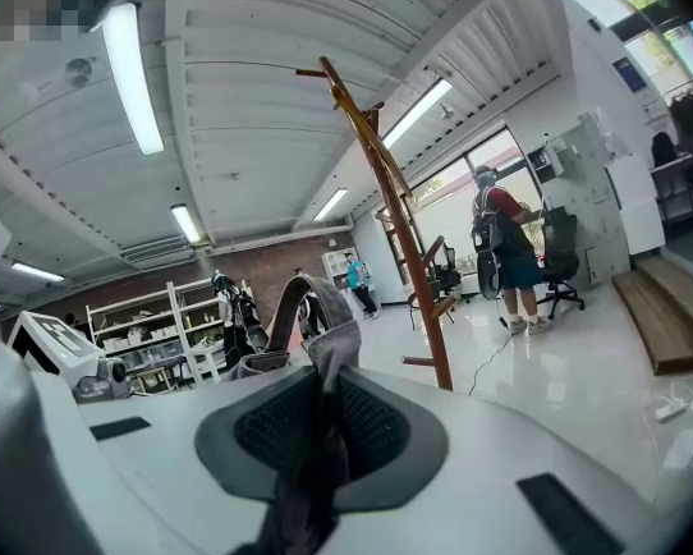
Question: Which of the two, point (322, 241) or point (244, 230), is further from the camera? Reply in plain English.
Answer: Comparing point (244, 230) and point (322, 241), the more distant object is point (322, 241).

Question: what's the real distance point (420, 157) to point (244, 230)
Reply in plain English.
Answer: The direct distance between point (420, 157) and point (244, 230) works out to 4.22 m.

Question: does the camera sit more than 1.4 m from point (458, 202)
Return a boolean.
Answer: true

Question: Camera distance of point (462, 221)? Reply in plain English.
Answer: The camera is separated from point (462, 221) by 3.40 m.

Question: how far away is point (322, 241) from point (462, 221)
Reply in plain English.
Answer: In the real scene, point (462, 221) and point (322, 241) are separated by 3.42 m, point to point.

